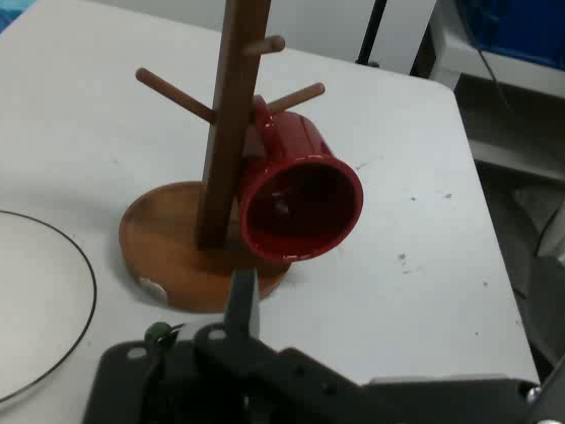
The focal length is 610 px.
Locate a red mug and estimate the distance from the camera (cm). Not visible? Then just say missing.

(299, 198), 54.2 centimetres

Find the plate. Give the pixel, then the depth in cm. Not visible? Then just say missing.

(60, 261), 46.5 centimetres

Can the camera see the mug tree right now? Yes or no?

yes

